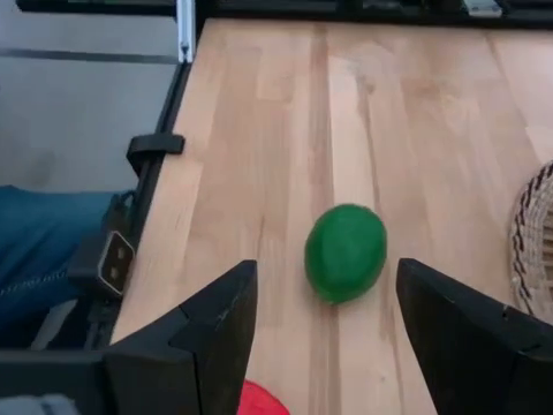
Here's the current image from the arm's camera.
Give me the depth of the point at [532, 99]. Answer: approximately 45.8 cm
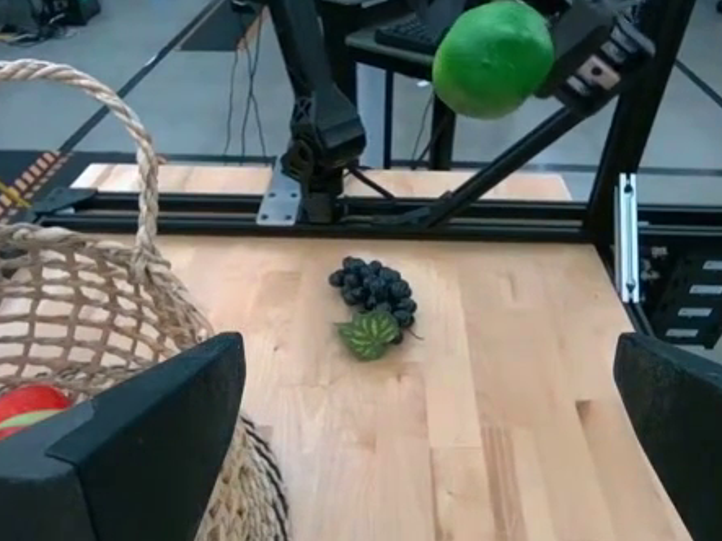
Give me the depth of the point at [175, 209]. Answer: approximately 73.1 cm
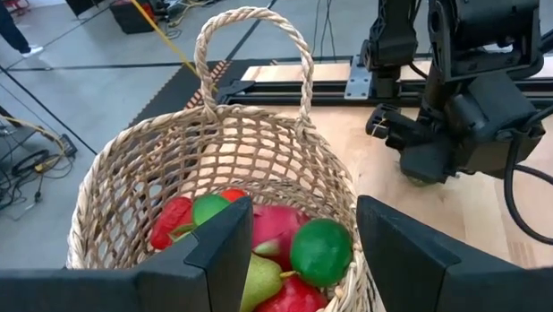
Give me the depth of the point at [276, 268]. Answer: approximately 29.3 cm
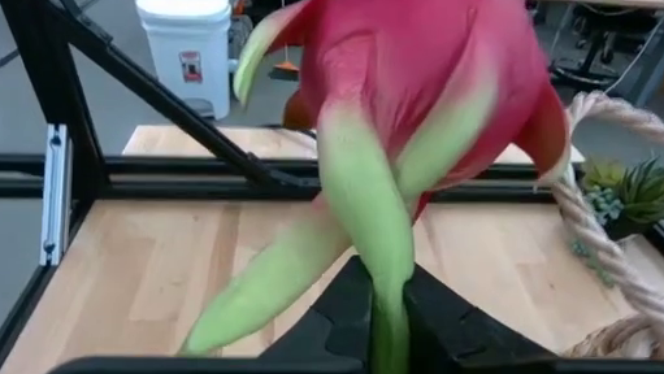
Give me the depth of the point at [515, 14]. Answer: approximately 11.6 cm
